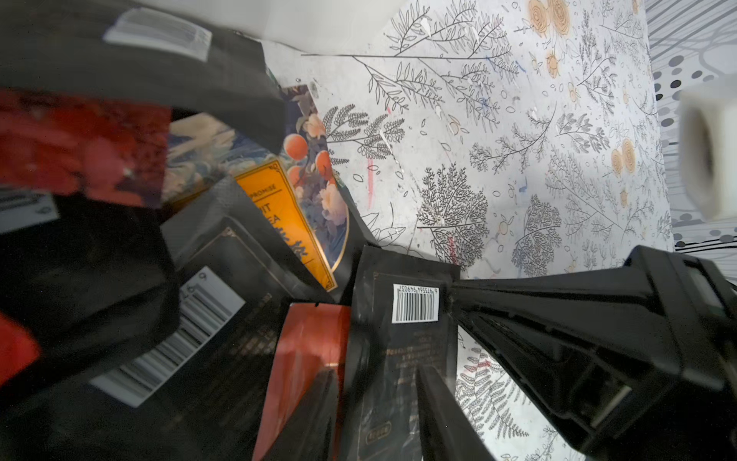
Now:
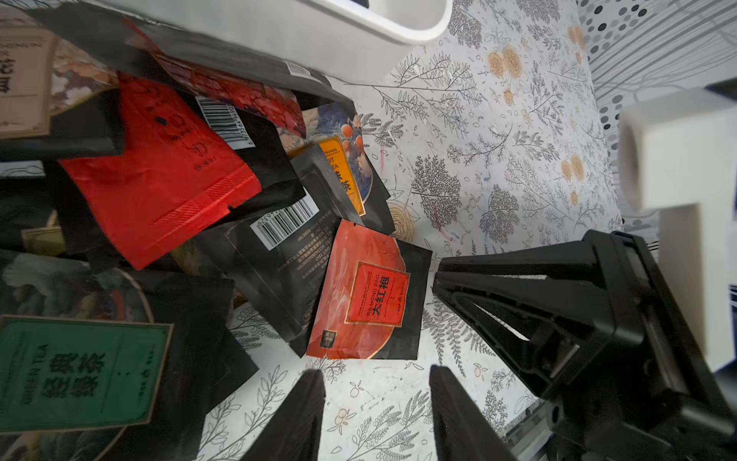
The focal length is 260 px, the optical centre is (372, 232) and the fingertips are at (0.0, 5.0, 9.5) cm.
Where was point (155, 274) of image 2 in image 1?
out of view
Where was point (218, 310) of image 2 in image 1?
out of view
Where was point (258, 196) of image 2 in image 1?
[70, 339]
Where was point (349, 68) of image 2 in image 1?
[302, 27]
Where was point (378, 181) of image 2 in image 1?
[358, 224]
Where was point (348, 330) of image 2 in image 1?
out of view
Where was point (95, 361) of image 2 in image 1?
out of view
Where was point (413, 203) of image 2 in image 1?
[420, 243]
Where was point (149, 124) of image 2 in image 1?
out of view
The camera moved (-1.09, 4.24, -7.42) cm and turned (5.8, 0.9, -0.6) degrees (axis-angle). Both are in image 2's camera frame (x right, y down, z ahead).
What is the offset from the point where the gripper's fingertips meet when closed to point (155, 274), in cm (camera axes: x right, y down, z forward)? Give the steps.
Match in image 1: out of view, so can't triangulate
Depth ≈ 11.3 cm
Right of the camera = (x − centre x) × depth ÷ focal length = (155 − 372) × 11.3 ÷ 260 = -9.4 cm
Down from the camera = (y − centre y) × depth ÷ focal length = (274 − 232) × 11.3 ÷ 260 = 1.8 cm
From the fingertips = (right, down, depth) − fingertips = (-9.4, 1.8, 11.3) − (0.0, 5.0, 9.5) = (-9.4, -3.2, 1.8) cm
Between the fingers? no
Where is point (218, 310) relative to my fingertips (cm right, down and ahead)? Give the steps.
Match in image 1: out of view, so can't triangulate
Depth ≈ 12.3 cm
Right of the camera ≈ -7.3 cm
Down from the camera ≈ 3.5 cm
From the fingertips = (right, down, depth) − fingertips = (-7.3, 3.5, 12.3) − (0.0, 5.0, 9.5) = (-7.3, -1.5, 2.8) cm
Between the fingers? no
